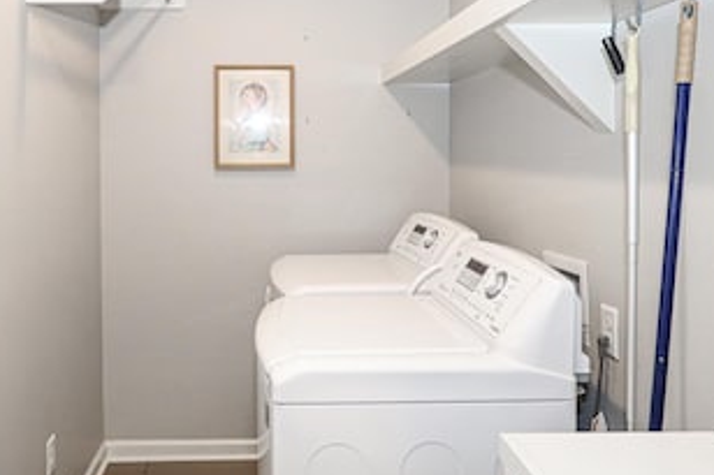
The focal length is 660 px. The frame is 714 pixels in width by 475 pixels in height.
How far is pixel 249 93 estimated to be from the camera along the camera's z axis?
9.56 ft

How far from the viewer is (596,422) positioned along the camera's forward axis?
178 cm

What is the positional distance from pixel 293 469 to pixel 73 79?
172 centimetres

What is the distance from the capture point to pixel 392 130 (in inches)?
120

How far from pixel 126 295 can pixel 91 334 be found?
249 millimetres

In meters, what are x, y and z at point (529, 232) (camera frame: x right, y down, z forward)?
(0.54, -0.03, 2.27)

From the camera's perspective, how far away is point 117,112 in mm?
2844

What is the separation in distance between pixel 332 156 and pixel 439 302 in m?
1.17

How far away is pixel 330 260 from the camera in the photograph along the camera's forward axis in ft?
8.89

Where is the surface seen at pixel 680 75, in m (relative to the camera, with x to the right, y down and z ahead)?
(0.55, -0.29, 1.20)

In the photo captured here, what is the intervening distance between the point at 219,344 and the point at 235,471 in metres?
0.55

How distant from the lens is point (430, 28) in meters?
3.00

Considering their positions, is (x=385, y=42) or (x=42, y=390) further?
(x=385, y=42)

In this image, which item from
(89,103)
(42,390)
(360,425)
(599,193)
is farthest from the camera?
(89,103)

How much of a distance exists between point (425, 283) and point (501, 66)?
84cm

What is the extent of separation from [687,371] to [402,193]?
1.73 meters

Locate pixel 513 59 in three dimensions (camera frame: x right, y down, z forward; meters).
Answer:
(0.51, -0.61, 2.25)

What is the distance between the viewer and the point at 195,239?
9.80ft

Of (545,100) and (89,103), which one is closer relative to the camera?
(545,100)

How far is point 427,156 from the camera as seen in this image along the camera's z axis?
10.2ft

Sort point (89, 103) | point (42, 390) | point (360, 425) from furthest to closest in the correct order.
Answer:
point (89, 103) → point (42, 390) → point (360, 425)

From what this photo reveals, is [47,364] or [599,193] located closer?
[599,193]

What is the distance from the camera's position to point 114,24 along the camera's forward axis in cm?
277
